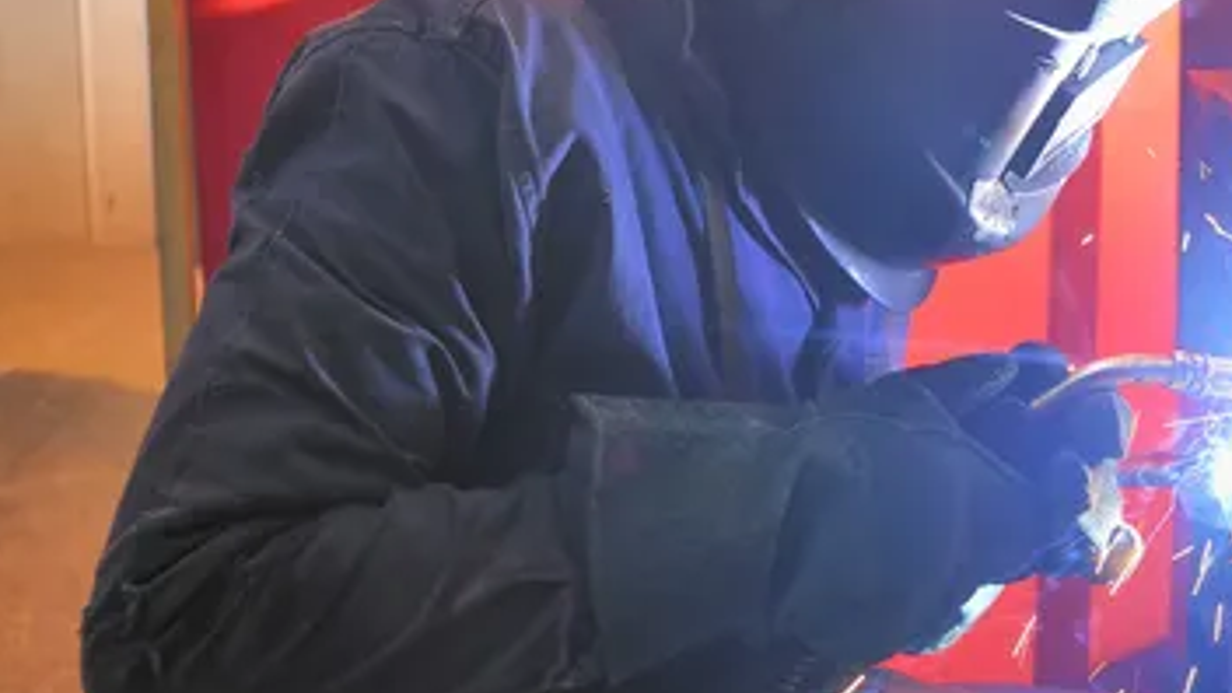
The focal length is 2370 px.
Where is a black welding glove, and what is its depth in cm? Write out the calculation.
Location: (824, 509)
Endpoints: (579, 551), (1118, 446)
Span in the image = sqrt((1118 - 579)^2 + (551 - 446)^2) = 549 px
Actual span ≈ 28.6 cm
Depth = focal length * actual span / span in the image = 2370 * 28.6 / 549 = 123.5 cm
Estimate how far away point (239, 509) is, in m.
1.165
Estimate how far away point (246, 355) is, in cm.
117.3
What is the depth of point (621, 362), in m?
1.296
